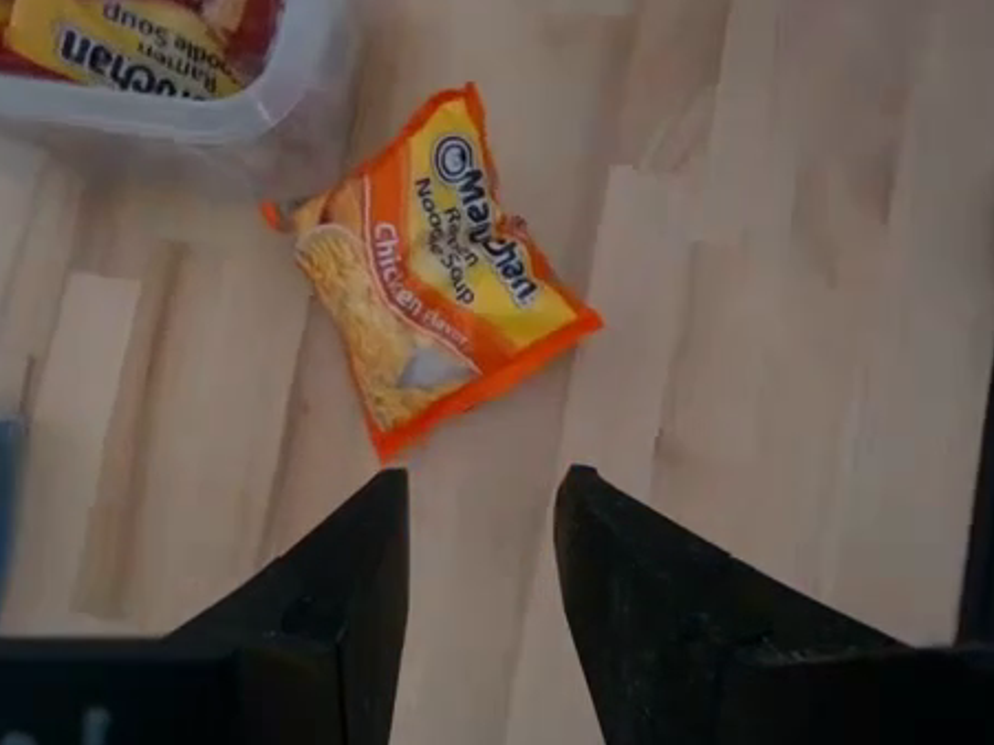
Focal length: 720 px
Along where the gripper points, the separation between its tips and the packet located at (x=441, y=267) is 22.9 cm.
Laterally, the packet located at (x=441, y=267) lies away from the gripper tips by 0.4 cm left.
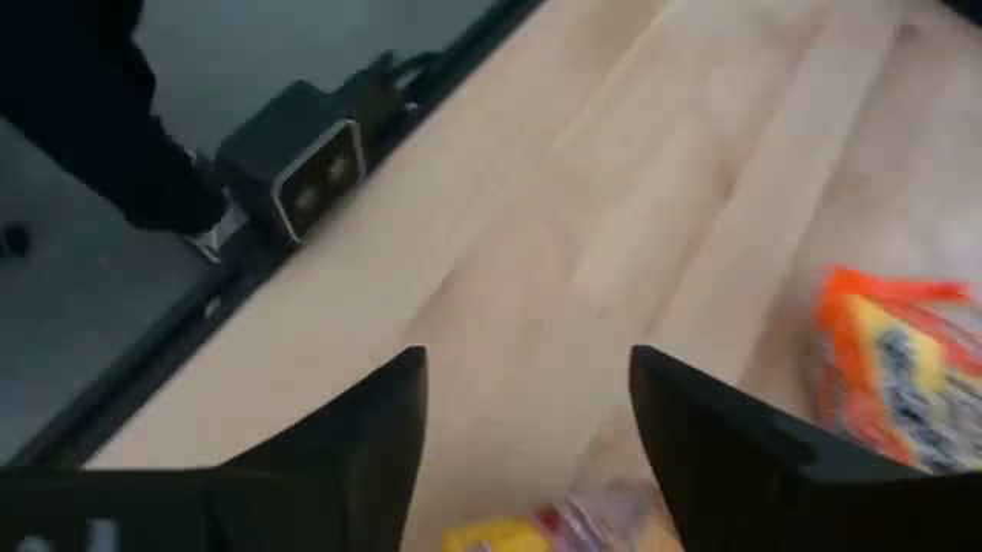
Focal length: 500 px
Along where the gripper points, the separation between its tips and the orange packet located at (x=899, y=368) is 8.0 cm.
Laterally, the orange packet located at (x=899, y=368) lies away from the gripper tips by 15.8 cm right.
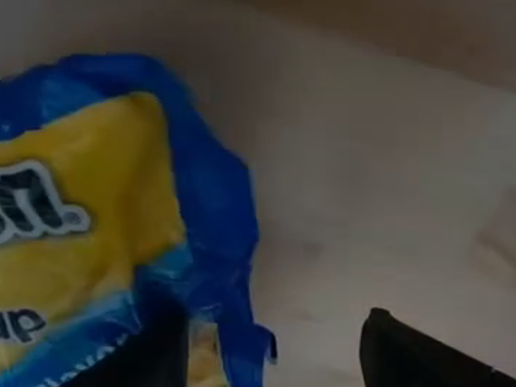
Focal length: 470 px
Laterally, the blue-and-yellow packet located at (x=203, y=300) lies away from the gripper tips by 1.7 cm left.
